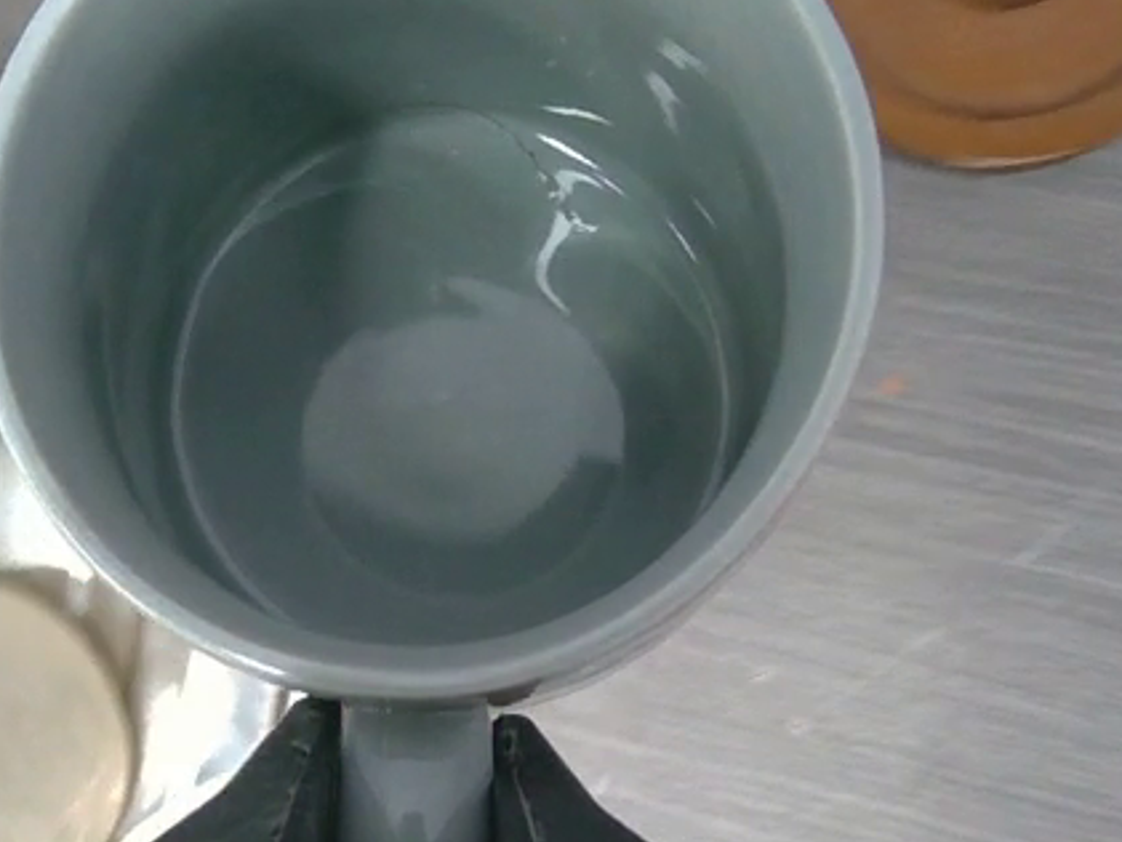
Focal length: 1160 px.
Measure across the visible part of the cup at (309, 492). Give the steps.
True span ≈ 6.9 cm
Edge pixels: (38, 492), (790, 492)
Span in the image = 790 − 38 = 752 px
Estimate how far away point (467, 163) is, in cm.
14.4
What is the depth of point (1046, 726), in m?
0.292
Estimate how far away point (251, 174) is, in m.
0.142
